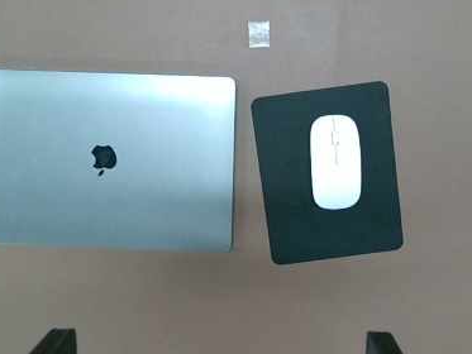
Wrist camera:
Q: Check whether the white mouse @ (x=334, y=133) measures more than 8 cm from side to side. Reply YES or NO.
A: NO
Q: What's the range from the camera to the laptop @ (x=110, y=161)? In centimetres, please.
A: 58.4 cm
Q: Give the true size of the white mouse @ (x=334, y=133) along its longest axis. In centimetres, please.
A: 11.3 cm
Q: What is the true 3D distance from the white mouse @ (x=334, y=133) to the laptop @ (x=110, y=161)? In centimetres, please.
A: 26.9 cm
